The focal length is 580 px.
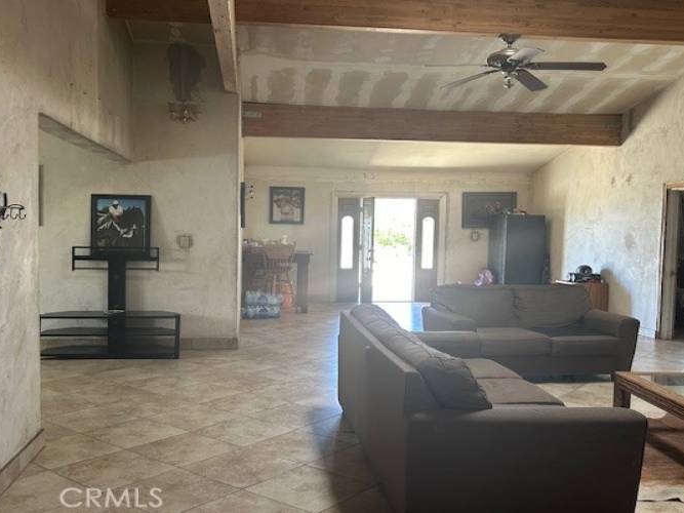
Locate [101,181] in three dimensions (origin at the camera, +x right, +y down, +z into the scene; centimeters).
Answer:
(-246, -77, 588)

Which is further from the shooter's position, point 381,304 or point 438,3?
point 381,304

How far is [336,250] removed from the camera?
1032cm

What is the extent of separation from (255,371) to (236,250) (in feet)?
4.80

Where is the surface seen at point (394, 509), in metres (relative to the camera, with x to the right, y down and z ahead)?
(0.24, 1.15, 2.62)

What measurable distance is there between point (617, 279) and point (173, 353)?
6.13 m

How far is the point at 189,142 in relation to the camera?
5.96 m

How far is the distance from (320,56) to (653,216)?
4.72 meters

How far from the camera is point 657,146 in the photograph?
7381 millimetres

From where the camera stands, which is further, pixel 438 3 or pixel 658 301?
pixel 658 301

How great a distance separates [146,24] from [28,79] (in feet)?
8.79

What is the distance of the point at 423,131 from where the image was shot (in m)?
7.64

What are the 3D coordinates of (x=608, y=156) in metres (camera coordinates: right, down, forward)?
(3.89, -1.46, 8.45)

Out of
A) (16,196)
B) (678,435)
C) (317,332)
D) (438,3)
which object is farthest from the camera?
(317,332)

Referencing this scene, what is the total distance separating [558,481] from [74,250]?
5.11m

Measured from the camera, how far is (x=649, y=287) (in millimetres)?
7490

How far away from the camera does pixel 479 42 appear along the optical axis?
579cm

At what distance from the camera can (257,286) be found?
30.1 ft

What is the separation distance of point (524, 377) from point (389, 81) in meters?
3.72

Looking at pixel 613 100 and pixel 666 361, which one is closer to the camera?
pixel 666 361

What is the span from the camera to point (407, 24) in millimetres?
4597

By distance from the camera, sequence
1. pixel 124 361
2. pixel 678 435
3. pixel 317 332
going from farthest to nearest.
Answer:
pixel 317 332, pixel 124 361, pixel 678 435

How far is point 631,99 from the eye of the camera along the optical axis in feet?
24.7
